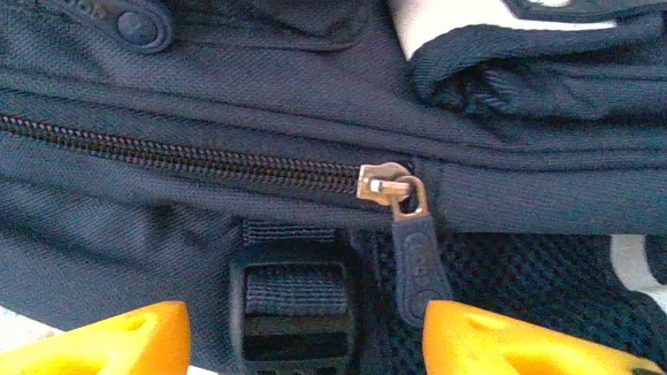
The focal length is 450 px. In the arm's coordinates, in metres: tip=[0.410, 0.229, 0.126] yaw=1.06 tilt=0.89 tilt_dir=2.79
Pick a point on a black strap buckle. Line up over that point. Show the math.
Black strap buckle: at (283, 350)
Spot straight below the gripper: (325, 331)
Error right in the image ≈ -0.011 m
Error up in the image ≈ -0.004 m
Image right, in the arm's axes = (cos(yaw), sin(yaw)) = (cos(1.06), sin(1.06)) = (0.489, 0.872)
Image up, in the arm's axes = (-sin(yaw), cos(yaw)) = (-0.872, 0.489)
Move = error right · image right + error up · image up = -0.011 · (0.489, 0.872) + (-0.004) · (-0.872, 0.489) = (-0.002, -0.012) m
Goal = tip + move = (0.410, 0.229) + (-0.002, -0.012) = (0.408, 0.217) m
Length of the move = √((-0.002)² + (-0.012)²) = 0.012 m
Already lined up (within 0.02 m)? 0.012 < 0.02, so yes
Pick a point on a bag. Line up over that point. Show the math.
Bag: at (275, 213)
Spot straight below the gripper: (325, 331)
Error right in the image ≈ -0.011 m
Error up in the image ≈ 0.029 m
Image right, in the arm's axes = (cos(yaw), sin(yaw)) = (cos(1.06), sin(1.06)) = (0.489, 0.872)
Image up, in the arm's axes = (-sin(yaw), cos(yaw)) = (-0.872, 0.489)
Move = error right · image right + error up · image up = -0.011 · (0.489, 0.872) + 0.029 · (-0.872, 0.489) = (-0.031, 0.005) m
Goal = tip + move = (0.410, 0.229) + (-0.031, 0.005) = (0.379, 0.234) m
Length of the move = √((-0.031)² + 0.005²) = 0.031 m
Already lined up (within 0.02 m)? 0.031 ≥ 0.02, so no
